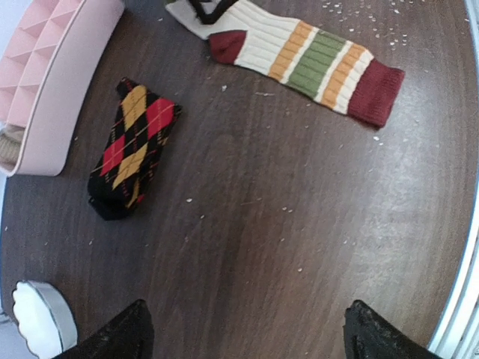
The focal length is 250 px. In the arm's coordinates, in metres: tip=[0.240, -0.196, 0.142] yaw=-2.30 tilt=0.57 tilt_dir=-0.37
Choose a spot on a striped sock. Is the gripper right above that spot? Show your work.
Striped sock: at (330, 69)
Where the gripper would land: (280, 259)
Gap right in the image ~ 0.054 m
Gap up in the image ~ 0.184 m
Image right, in the arm's axes = (cos(yaw), sin(yaw)) = (cos(-2.30), sin(-2.30)) = (-0.666, -0.746)
Image up, in the arm's axes = (-sin(yaw), cos(yaw)) = (0.746, -0.666)
Move = gap right * image right + gap up * image up = 0.054 * (-0.666, -0.746) + 0.184 * (0.746, -0.666) = (0.101, -0.163) m
Target = tip + move = (0.240, -0.196) + (0.101, -0.163) = (0.341, -0.359) m
Length of the move = sqrt(0.101**2 + (-0.163)**2) = 0.192 m
Lined up (within 0.02 m)? 0.192 >= 0.02, so no
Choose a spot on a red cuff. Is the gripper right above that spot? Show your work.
Red cuff: at (371, 102)
Where the gripper would land: (280, 259)
Gap right in the image ~ 0.090 m
Gap up in the image ~ 0.145 m
Image right, in the arm's axes = (cos(yaw), sin(yaw)) = (cos(-2.30), sin(-2.30)) = (-0.666, -0.746)
Image up, in the arm's axes = (-sin(yaw), cos(yaw)) = (0.746, -0.666)
Move = gap right * image right + gap up * image up = 0.090 * (-0.666, -0.746) + 0.145 * (0.746, -0.666) = (0.048, -0.164) m
Target = tip + move = (0.240, -0.196) + (0.048, -0.164) = (0.288, -0.360) m
Length of the move = sqrt(0.048**2 + (-0.164)**2) = 0.171 m
Lined up (within 0.02 m)? 0.171 >= 0.02, so no
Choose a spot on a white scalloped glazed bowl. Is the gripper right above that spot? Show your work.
White scalloped glazed bowl: at (42, 312)
Where the gripper would land: (280, 259)
Gap right in the image ~ -0.312 m
Gap up in the image ~ -0.107 m
Image right, in the arm's axes = (cos(yaw), sin(yaw)) = (cos(-2.30), sin(-2.30)) = (-0.666, -0.746)
Image up, in the arm's axes = (-sin(yaw), cos(yaw)) = (0.746, -0.666)
Move = gap right * image right + gap up * image up = -0.312 * (-0.666, -0.746) + (-0.107) * (0.746, -0.666) = (0.128, 0.304) m
Target = tip + move = (0.240, -0.196) + (0.128, 0.304) = (0.368, 0.108) m
Length of the move = sqrt(0.128**2 + 0.304**2) = 0.330 m
Lined up (within 0.02 m)? 0.330 >= 0.02, so no
